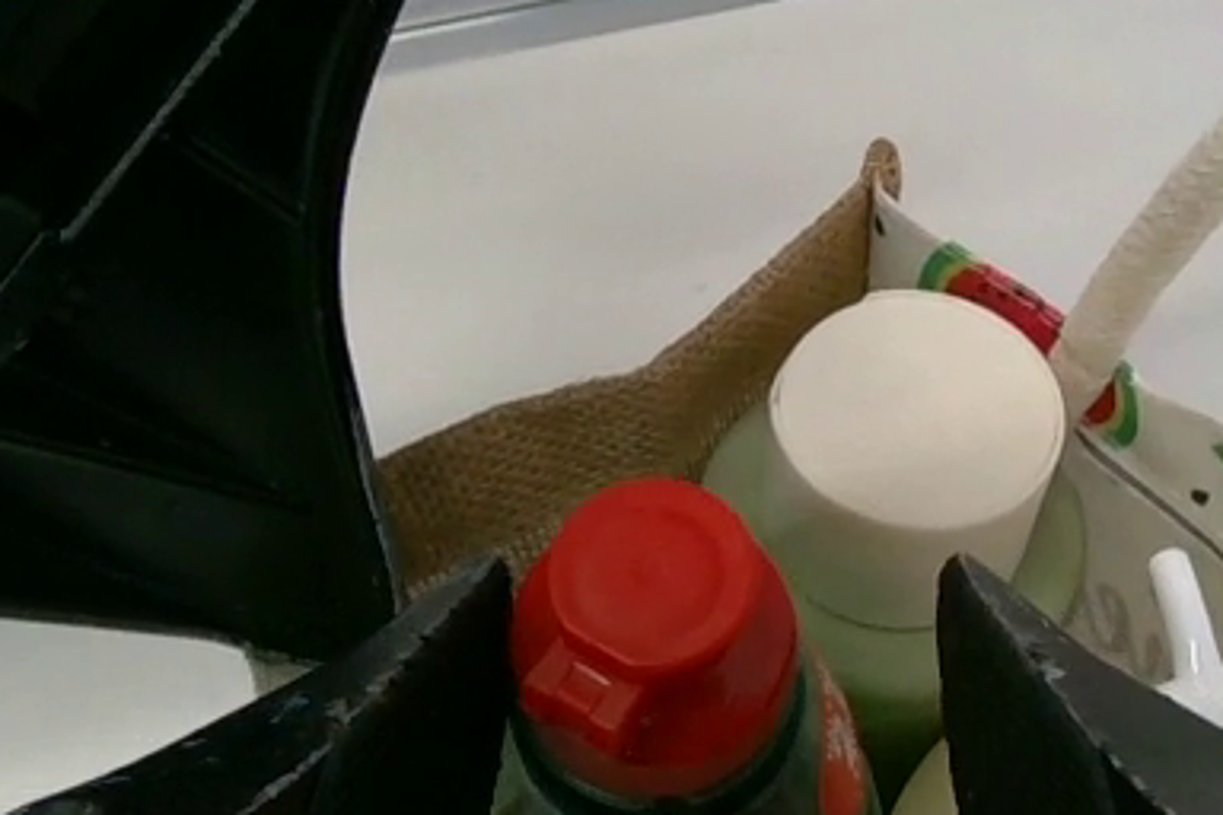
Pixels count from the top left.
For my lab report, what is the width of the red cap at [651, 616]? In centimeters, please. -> 2.8
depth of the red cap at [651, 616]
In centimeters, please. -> 11.7
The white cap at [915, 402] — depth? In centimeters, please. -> 19.8
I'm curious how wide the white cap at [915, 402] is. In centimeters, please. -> 4.3
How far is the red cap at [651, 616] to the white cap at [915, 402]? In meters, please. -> 0.091
